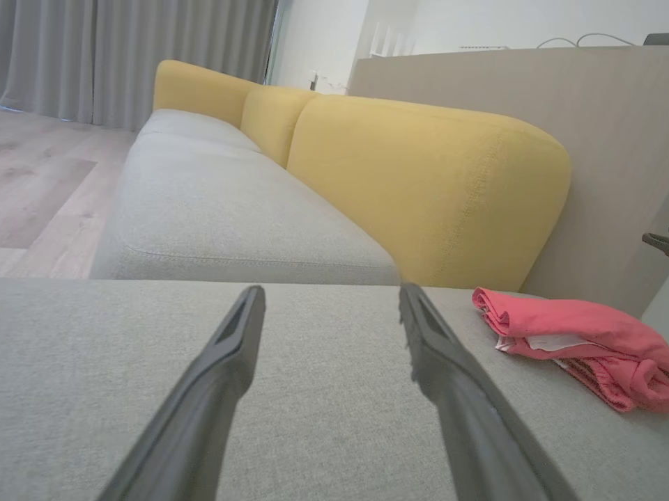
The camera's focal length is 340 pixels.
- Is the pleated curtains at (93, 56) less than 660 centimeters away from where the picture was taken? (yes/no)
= Yes.
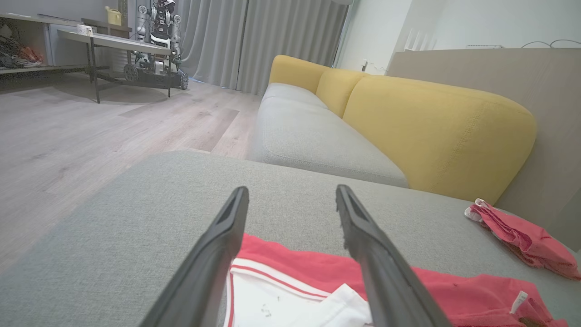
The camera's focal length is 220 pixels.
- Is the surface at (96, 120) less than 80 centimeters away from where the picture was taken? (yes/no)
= No.
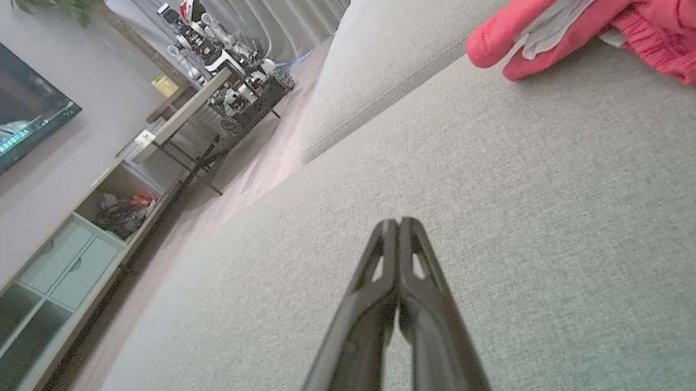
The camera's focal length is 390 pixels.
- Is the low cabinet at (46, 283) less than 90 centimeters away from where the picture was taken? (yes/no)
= No.
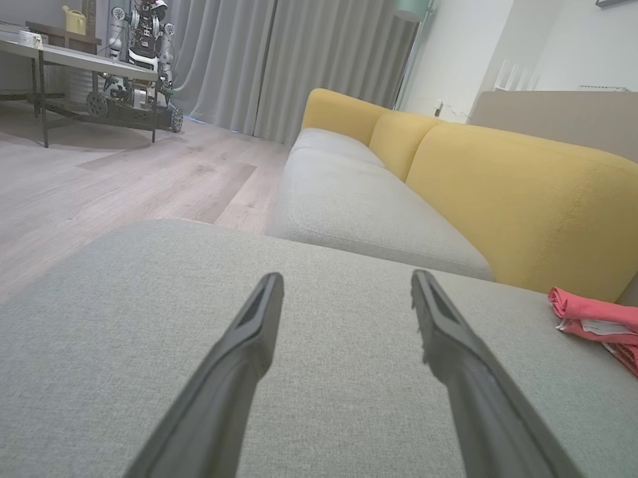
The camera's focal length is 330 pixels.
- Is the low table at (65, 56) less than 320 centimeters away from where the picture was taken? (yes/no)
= Yes.
